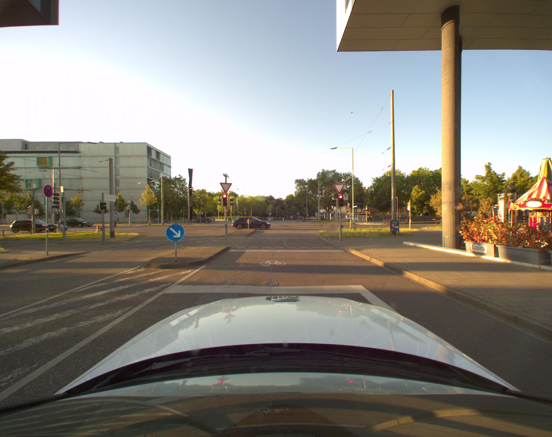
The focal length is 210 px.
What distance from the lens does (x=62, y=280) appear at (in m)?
5.57

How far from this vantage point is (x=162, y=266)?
6.59m

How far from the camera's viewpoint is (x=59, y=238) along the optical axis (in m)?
16.7

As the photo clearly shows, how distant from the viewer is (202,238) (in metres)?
16.3

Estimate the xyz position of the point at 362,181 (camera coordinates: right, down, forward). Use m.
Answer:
(23.73, -10.19, 59.22)

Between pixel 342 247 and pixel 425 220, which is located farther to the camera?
pixel 425 220

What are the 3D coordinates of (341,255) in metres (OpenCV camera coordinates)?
(2.57, 1.59, 8.62)

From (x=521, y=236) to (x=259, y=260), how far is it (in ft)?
26.4

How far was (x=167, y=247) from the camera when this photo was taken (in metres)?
11.6

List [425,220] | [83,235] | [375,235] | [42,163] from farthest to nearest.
[42,163]
[425,220]
[83,235]
[375,235]

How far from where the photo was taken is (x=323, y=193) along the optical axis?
7327 centimetres

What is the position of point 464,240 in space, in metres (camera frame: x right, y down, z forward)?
(6.93, 0.86, 7.74)

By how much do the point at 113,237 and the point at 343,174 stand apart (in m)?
65.3

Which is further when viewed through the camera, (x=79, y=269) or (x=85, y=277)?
(x=79, y=269)

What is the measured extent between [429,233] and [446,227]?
1009cm

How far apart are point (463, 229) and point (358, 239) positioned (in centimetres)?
673

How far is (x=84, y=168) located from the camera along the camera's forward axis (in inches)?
2696

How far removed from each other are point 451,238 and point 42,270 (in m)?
16.0

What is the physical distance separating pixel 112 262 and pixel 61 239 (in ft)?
44.2

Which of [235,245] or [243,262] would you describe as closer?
[243,262]

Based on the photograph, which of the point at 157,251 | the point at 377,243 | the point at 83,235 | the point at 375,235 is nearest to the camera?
the point at 157,251

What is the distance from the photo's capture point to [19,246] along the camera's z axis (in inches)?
516

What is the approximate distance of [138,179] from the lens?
226ft
